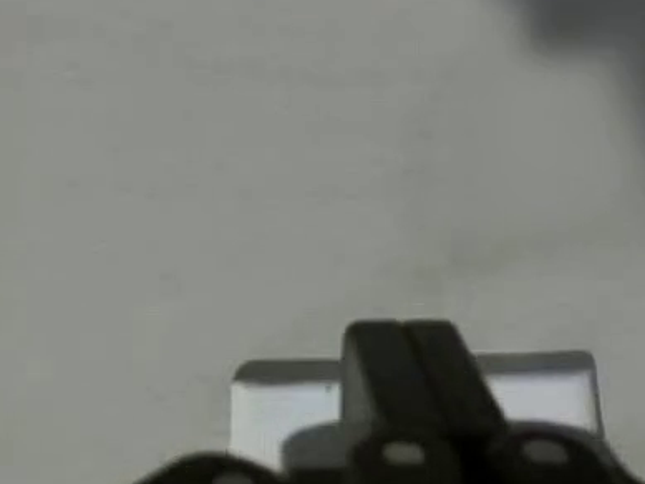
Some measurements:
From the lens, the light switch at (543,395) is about 11.0 inches away.
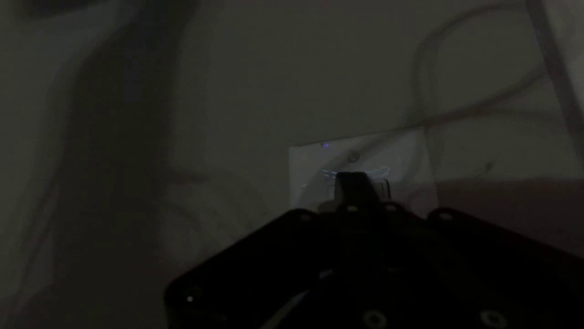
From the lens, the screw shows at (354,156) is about 7.7 inches away.
